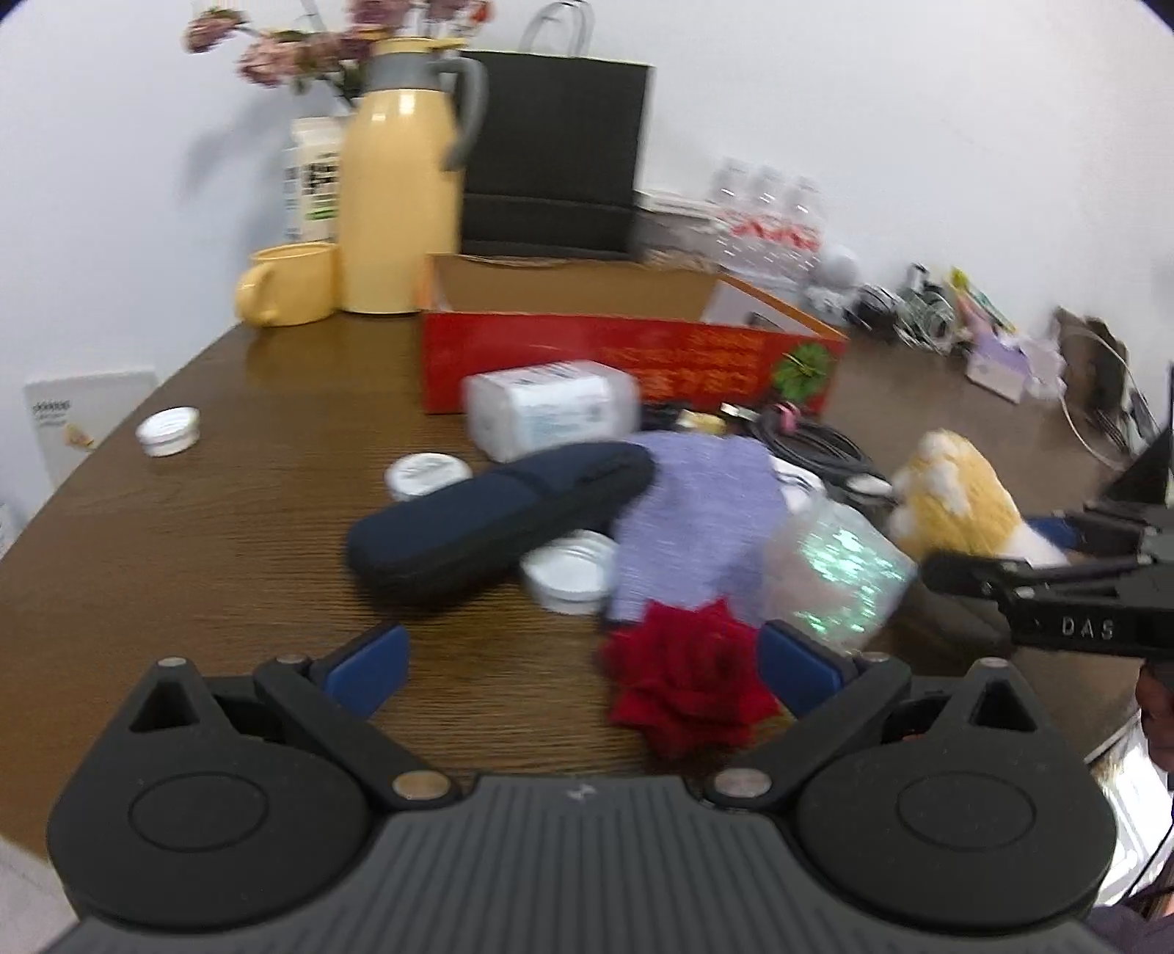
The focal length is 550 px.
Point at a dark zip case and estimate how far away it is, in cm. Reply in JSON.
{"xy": [500, 525], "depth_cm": 19.9}
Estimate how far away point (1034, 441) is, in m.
0.505
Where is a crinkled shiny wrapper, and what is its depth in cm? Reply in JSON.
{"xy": [837, 569], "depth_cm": 17.8}
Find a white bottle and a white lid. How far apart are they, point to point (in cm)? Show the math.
White bottle: pixel (551, 412), depth: about 29.1 cm
White lid: pixel (569, 569), depth: about 21.8 cm
Offset across the image: about 7.4 cm
Depth offset = 29.1 - 21.8 = 7.3 cm
Total distance = sqrt(offset across the image^2 + depth offset^2) = sqrt(7.4^2 + 7.3^2) = 10.4 cm
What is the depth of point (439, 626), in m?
0.207
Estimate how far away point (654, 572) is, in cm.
22.4
